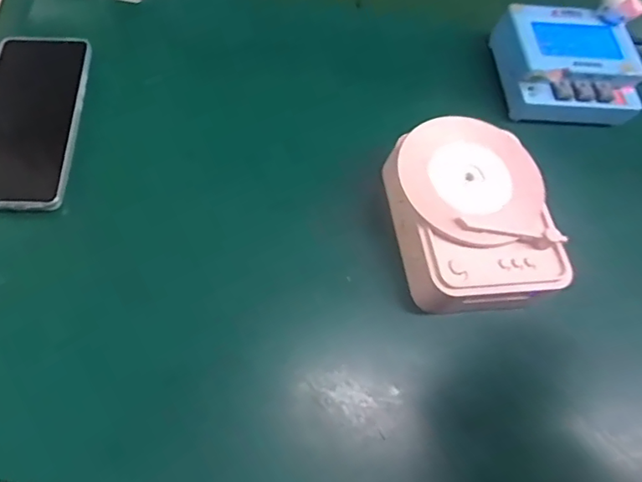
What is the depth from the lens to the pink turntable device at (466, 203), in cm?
38.4
